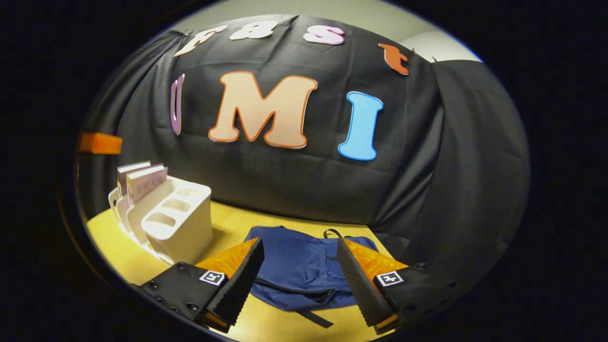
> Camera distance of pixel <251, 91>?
44.5 centimetres
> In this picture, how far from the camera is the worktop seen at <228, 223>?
47.4 centimetres
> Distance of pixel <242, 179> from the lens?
56.0 centimetres
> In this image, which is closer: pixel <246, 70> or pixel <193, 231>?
pixel <193, 231>
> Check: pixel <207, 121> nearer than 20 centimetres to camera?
no
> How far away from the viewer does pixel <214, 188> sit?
56.2 centimetres
